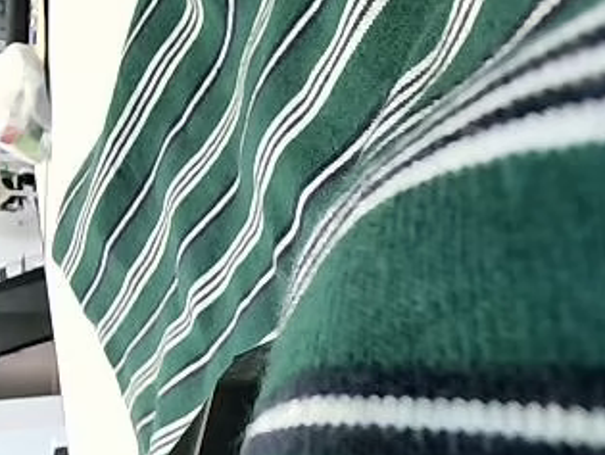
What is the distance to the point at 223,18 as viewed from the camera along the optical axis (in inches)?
7.14

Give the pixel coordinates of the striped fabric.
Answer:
(521, 308)

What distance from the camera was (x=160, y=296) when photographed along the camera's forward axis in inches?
8.44

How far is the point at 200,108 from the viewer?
196 mm

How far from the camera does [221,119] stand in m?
0.18

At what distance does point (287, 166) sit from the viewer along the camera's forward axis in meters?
0.14

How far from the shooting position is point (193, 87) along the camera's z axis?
201 millimetres
